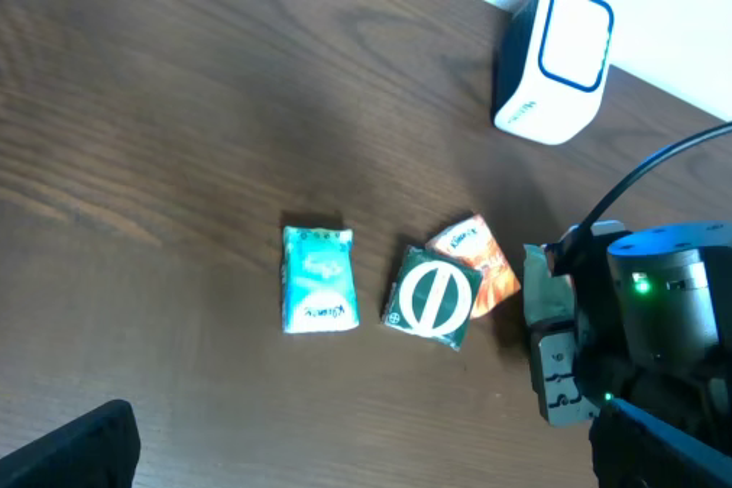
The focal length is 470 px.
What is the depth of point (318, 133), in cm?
39.5
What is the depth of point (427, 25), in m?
0.463
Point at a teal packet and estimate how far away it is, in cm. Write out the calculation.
Pixel: (320, 296)
Edges: (320, 229), (320, 330)
Size in pixels = 330 − 229 = 101 px
Actual size ≈ 7.2 cm
Distance = focal length × actual size ÷ size in pixels = 470 × 7.2 ÷ 101 = 33.5 cm
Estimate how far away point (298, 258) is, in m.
0.331
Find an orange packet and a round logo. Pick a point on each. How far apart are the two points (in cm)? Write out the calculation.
Orange packet: at (465, 241), depth ≈ 39.0 cm
Round logo: at (449, 275), depth ≈ 36.0 cm
Gap in the image plane ≈ 3.4 cm
Depth gap = 39.0 − 36.0 = 3.0 cm
Distance = √(gap in the image plane² + depth gap²) = √(3.4² + 3.0²) = 4.5 cm
